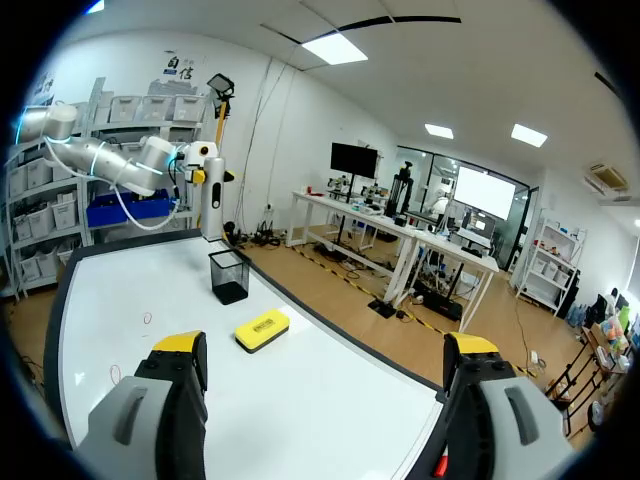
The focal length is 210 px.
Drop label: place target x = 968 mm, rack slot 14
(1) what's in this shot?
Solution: A gripper's two jaws over a white tabletop with a black mesh holder and an eraser on it, with a robot arm, shelves and desks in the room behind.
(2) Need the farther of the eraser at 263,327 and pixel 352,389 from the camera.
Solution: The eraser at 263,327
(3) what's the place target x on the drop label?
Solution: 968 mm
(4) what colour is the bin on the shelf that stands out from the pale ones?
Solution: It's blue.
